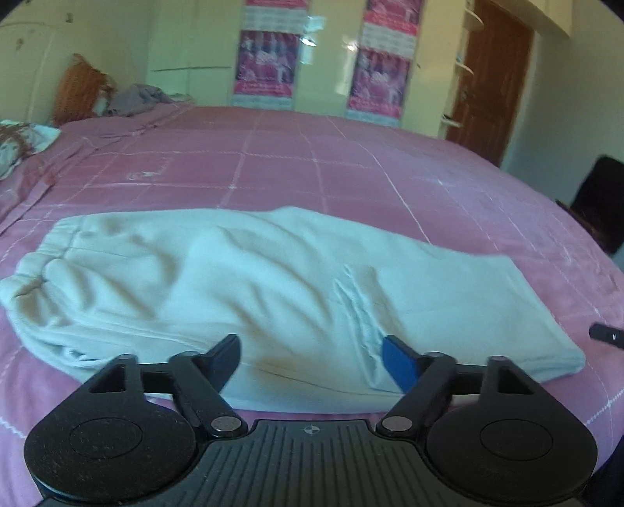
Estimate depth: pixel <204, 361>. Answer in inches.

3.9 in.

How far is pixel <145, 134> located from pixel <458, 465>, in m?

0.875 m.

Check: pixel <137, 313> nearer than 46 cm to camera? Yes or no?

Yes.

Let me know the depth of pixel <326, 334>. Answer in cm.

22.6 cm.

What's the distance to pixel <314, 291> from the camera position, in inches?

10.4 in.

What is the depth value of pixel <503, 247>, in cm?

44.4 cm.

